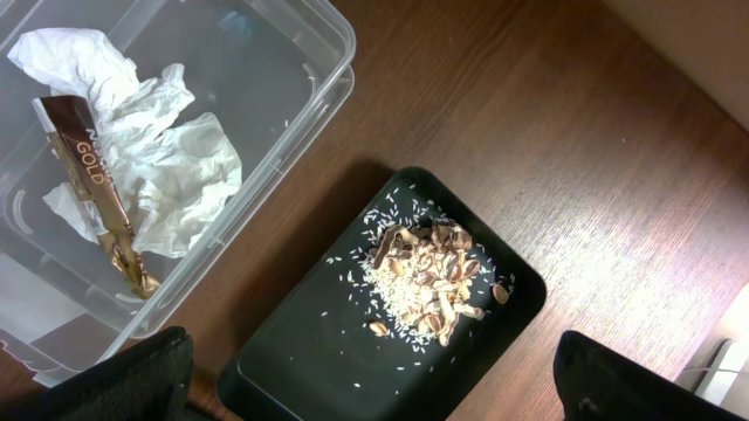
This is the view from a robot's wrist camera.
Moving straight along its axis, the tool tip reaches the level of the shallow black tray near (313,352) after 0.206 m.
The fingertips would draw even with the white napkin near (176,167) after a forward move of 0.236 m.
Distance from the fingertips to the tan-gold wrapper near (63,112): 0.308 m.
The lateral move that lines the hand up with the shallow black tray near (313,352) is 0.058 m left.
In the photo, the white napkin near (176,167) is found to the left of the gripper.
